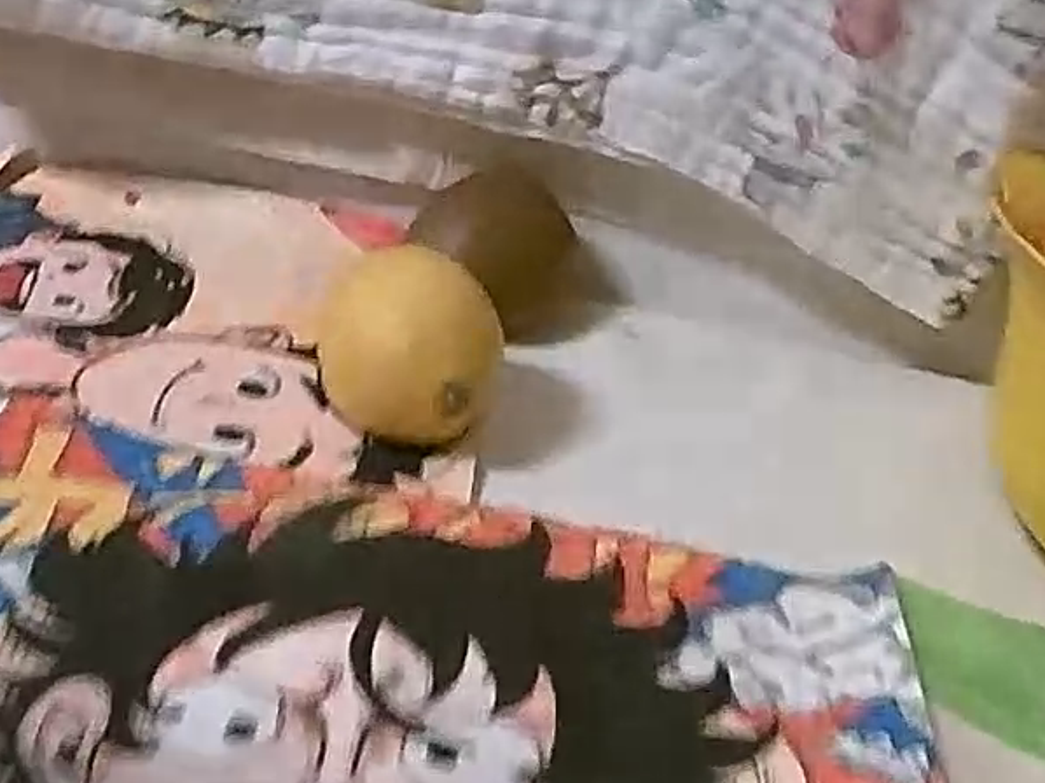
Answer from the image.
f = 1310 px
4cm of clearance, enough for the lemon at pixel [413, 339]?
No
